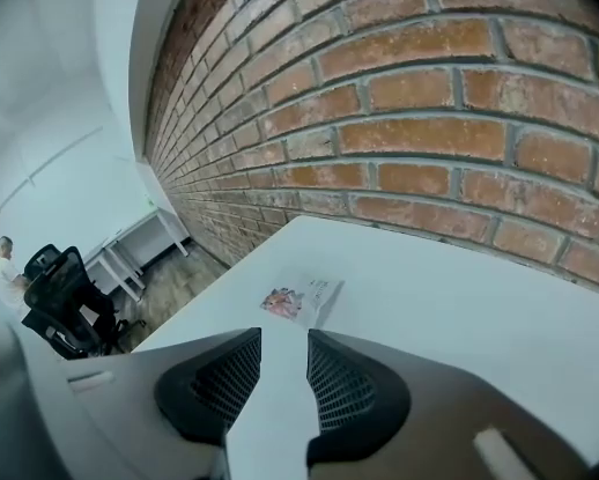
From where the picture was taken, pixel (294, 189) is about 40.5 cm away.
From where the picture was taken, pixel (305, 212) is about 42.7 cm away.
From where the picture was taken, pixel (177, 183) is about 115.5 cm away.
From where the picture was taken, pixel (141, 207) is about 179.6 cm away.
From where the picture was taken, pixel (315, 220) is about 39.5 cm away.
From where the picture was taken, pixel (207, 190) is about 79.6 cm away.
